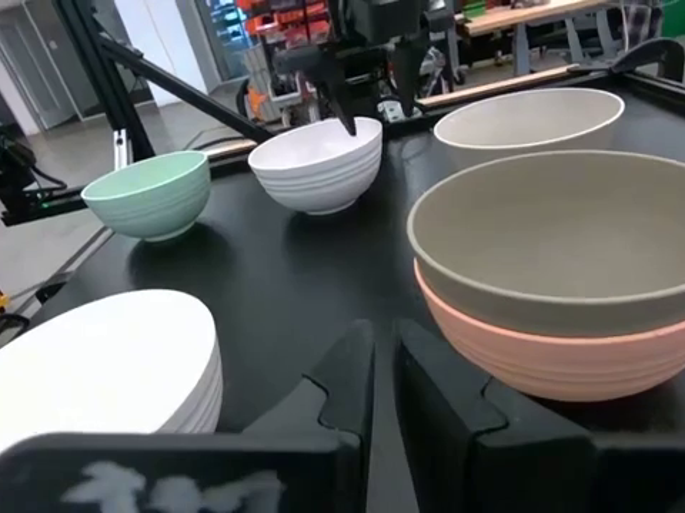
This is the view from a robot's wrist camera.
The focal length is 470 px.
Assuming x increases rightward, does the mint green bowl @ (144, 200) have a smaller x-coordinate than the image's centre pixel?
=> yes
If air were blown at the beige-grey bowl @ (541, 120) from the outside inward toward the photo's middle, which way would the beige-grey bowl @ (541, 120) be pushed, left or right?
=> left
